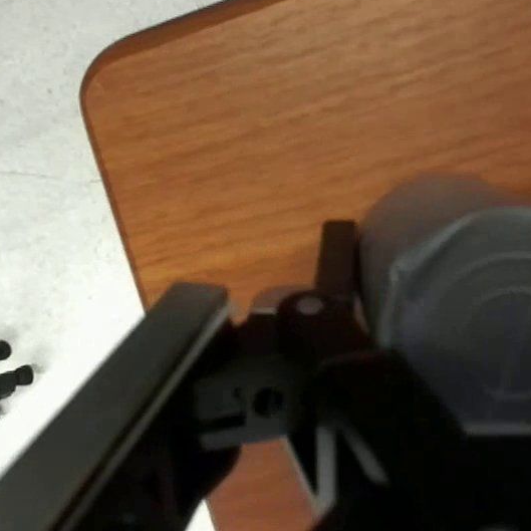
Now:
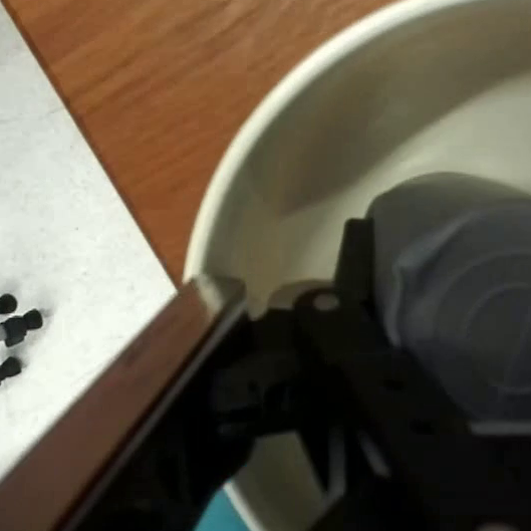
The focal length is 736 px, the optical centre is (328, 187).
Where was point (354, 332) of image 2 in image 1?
on the gripper
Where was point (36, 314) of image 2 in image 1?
[28, 369]
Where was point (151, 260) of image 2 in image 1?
hidden
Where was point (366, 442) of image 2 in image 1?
on the gripper
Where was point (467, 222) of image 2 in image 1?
moved
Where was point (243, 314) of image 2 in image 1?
on the gripper
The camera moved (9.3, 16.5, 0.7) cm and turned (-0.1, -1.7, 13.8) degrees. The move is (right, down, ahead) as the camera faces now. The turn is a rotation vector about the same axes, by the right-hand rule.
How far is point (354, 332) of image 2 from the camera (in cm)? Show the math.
Same point in image 1: it moves with the camera, so can't triangulate
Depth by eye ≈ 11.2 cm
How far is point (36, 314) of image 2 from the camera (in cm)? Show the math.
Same point in image 1: (28, 369)
Lens distortion: small
Without the rotation = (28, 369) rotated by (0.1, 1.7, -13.8) degrees = (104, 429)
Parallax in y = 429 - 314 = 115 px
Pixels from centre = 429 - 187 = 242 px
Depth = (focal length × move down - pixels from centre × move ahead) / parallax = (736 × 16.5 - 242 × 0.7) / 115 = (12144 - 169.4) / 115 = 11974.6 / 115 = 104.1 cm
